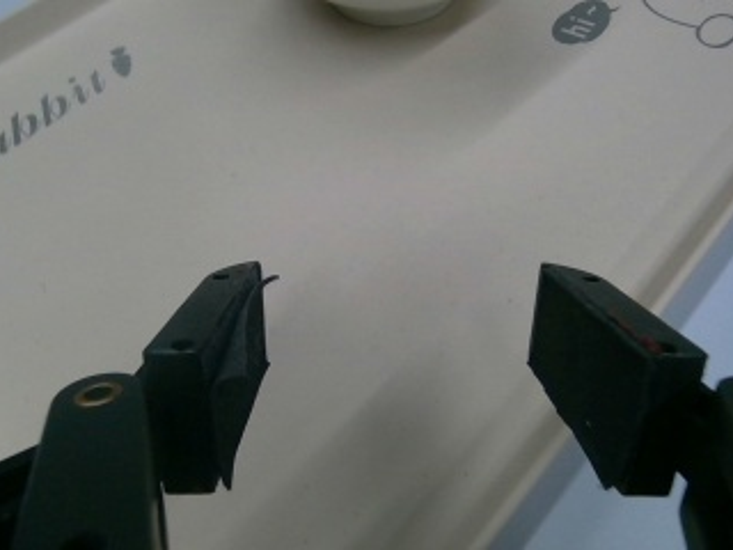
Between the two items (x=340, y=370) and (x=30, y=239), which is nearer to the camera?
(x=340, y=370)

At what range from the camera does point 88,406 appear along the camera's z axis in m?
0.06

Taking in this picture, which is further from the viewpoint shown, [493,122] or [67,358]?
[493,122]

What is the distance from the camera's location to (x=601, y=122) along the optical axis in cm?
19.1

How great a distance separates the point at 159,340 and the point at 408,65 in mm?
176

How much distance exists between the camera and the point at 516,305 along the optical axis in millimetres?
153

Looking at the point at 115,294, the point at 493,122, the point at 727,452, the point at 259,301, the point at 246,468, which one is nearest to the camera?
the point at 727,452

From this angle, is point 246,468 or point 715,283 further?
point 715,283

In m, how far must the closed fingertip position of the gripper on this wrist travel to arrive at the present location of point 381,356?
0.04

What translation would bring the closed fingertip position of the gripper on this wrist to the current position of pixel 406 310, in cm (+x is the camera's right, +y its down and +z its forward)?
(0.6, 0.3, 3.9)

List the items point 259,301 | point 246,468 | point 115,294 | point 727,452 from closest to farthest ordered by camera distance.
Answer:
point 727,452 → point 259,301 → point 246,468 → point 115,294

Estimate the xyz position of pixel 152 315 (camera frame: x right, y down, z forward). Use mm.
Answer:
(-67, 12, 153)

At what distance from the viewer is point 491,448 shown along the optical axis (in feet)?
0.43

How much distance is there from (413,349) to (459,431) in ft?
0.09

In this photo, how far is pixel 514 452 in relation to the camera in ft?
0.43

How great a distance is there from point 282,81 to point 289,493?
159mm

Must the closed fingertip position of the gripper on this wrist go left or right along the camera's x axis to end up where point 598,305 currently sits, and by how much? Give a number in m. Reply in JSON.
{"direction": "right", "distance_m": 0.032}

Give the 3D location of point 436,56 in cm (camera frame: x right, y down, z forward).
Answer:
(3.0, -9.3, 21.2)

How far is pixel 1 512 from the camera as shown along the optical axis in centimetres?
6.0

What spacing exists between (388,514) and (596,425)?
0.209 feet

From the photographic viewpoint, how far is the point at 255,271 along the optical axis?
0.10 meters

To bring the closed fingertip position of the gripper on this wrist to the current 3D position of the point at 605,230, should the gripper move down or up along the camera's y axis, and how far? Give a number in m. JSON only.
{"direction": "up", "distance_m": 0.022}

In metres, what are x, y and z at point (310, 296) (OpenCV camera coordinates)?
(-0.018, 0.007, 0.155)

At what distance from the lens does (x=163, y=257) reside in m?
0.16

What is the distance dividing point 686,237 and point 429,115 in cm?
9.9

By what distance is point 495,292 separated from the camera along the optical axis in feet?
0.51

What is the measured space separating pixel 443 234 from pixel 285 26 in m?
0.13
